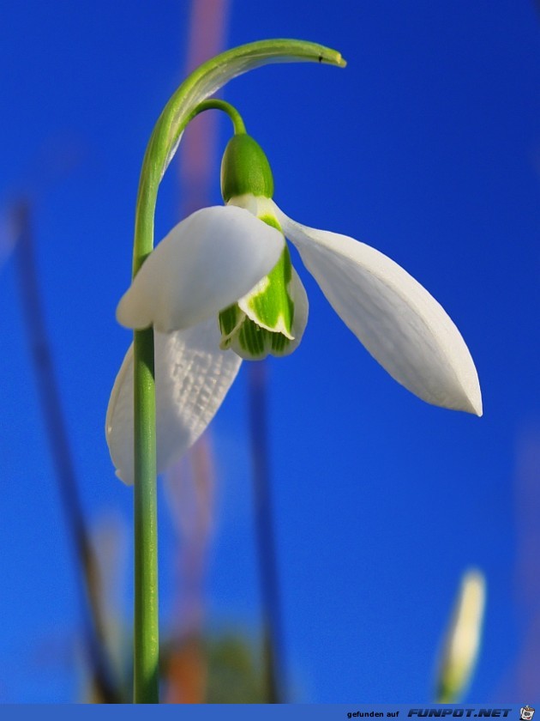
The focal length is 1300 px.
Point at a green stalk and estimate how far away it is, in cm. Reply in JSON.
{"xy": [143, 338], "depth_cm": 11.8}
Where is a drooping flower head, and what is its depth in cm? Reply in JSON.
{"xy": [268, 309], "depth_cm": 12.8}
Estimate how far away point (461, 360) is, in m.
0.124
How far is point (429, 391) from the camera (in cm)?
12.5
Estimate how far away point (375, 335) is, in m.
0.129
